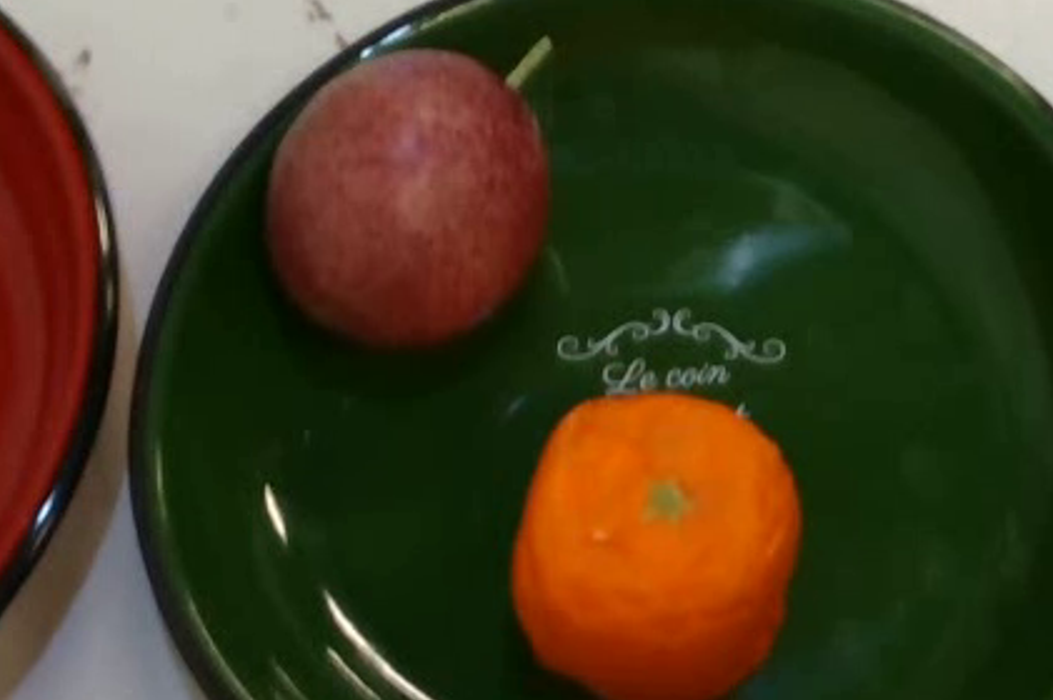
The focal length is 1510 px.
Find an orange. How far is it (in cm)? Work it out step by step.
Position in the image: (659, 536)
Opposite edges: (522, 523), (789, 579)
Size in pixels = sqrt((789 - 522)^2 + (579 - 523)^2) = 273 px
Physical size: about 5.4 cm
Depth = focal length * physical size / size in pixels = 1510 * 5.4 / 273 = 29.9 cm
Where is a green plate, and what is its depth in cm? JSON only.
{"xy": [826, 223], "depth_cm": 36.4}
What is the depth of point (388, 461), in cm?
35.3
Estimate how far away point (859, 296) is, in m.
0.358
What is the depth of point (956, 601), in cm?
33.0
